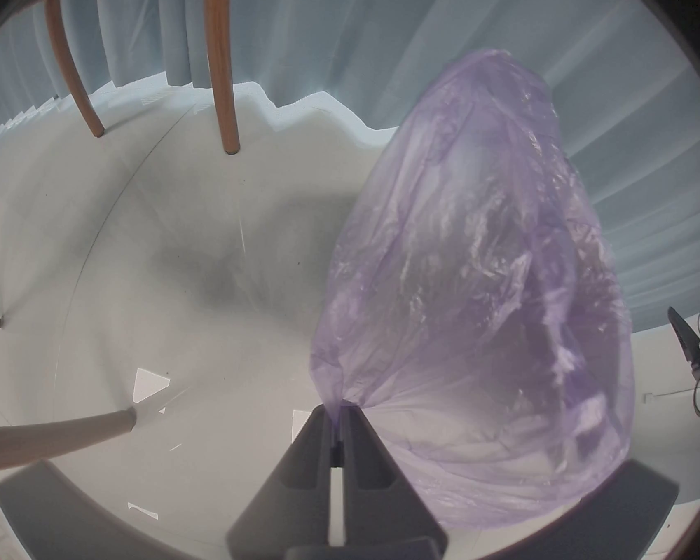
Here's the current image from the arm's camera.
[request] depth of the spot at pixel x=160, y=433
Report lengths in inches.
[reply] 6.1
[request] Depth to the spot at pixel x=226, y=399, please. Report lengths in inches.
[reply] 7.8
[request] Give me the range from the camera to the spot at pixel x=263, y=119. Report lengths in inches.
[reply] 13.4
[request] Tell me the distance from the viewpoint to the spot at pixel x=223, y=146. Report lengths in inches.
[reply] 11.1
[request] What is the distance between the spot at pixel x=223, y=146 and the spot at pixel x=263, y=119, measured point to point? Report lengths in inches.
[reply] 4.6
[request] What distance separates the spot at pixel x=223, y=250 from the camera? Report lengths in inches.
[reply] 9.9
